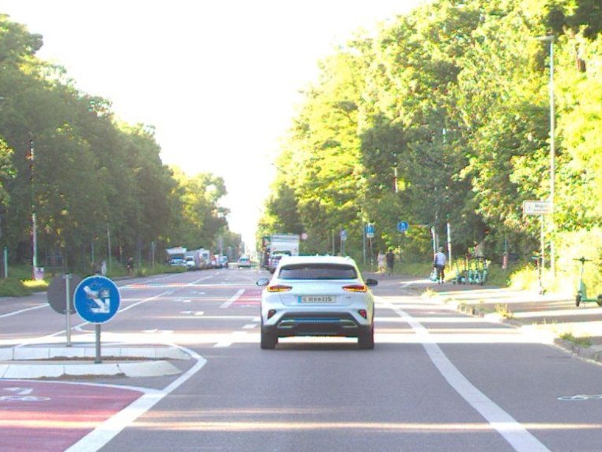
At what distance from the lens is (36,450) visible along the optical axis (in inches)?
809

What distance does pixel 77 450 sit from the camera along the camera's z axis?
20609 millimetres

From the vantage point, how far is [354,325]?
4211 cm

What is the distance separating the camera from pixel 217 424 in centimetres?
2356
